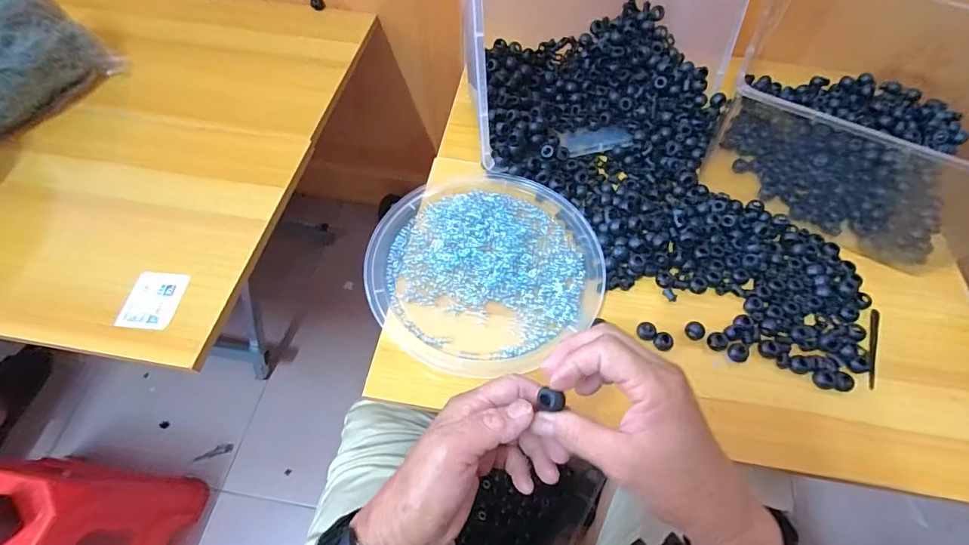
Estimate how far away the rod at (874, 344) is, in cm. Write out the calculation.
Endpoints: (875, 308), (870, 388)
Real size ≈ 7.9 cm
Size in pixels = √((875 − 870)² + (388 − 308)²) = 80 px
Focal length ≈ 440 px
Distance = focal length × real size / size in pixels = 440 × 7.9 / 80 = 43.5 cm
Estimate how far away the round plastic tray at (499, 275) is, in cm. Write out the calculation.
Endpoints: (362, 275), (606, 275)
Real size ≈ 25.4 cm
Size in pixels = 606 − 362 = 244 px
Distance = focal length × real size / size in pixels = 440 × 25.4 / 244 = 45.8 cm
